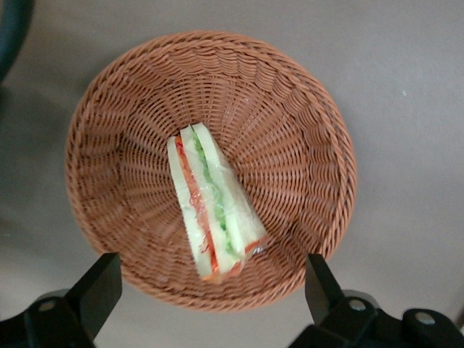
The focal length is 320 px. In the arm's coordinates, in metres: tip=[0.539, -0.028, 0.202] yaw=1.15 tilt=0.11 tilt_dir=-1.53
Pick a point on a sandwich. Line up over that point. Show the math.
Sandwich: pixel (225, 228)
Spot straight below the gripper: (242, 169)
Error right in the picture ~ -0.009 m
Error up in the picture ~ -0.029 m
Picture right, in the arm's axes = (cos(yaw), sin(yaw)) = (cos(1.15), sin(1.15)) = (0.408, 0.913)
Picture up, in the arm's axes = (-sin(yaw), cos(yaw)) = (-0.913, 0.408)
Move = error right * picture right + error up * picture up = -0.009 * (0.408, 0.913) + (-0.029) * (-0.913, 0.408) = (0.023, -0.020) m
Goal = tip + move = (0.539, -0.028) + (0.023, -0.020) = (0.562, -0.048) m
Length of the move = sqrt(0.023**2 + (-0.020)**2) = 0.030 m
Lined up before moving (within 0.02 m)? 0.030 >= 0.02, so no
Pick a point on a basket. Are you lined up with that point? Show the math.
Basket: pixel (272, 117)
Spot straight below the gripper: (242, 169)
Error right in the picture ~ 0.031 m
Error up in the picture ~ 0.056 m
Picture right, in the arm's axes = (cos(yaw), sin(yaw)) = (cos(1.15), sin(1.15)) = (0.408, 0.913)
Picture up, in the arm's axes = (-sin(yaw), cos(yaw)) = (-0.913, 0.408)
Move = error right * picture right + error up * picture up = 0.031 * (0.408, 0.913) + 0.056 * (-0.913, 0.408) = (-0.038, 0.051) m
Goal = tip + move = (0.539, -0.028) + (-0.038, 0.051) = (0.501, 0.023) m
Length of the move = sqrt((-0.038)**2 + 0.051**2) = 0.064 m
Lined up (within 0.02 m)? 0.064 >= 0.02, so no
